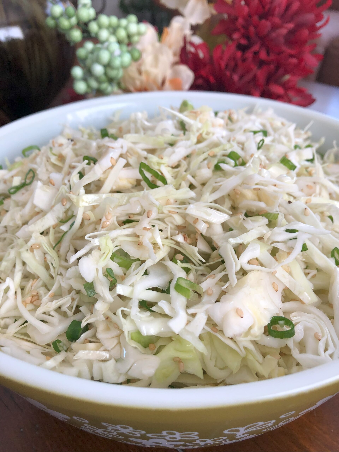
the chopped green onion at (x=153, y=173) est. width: 9mm
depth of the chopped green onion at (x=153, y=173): 275mm
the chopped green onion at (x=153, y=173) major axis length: 20mm
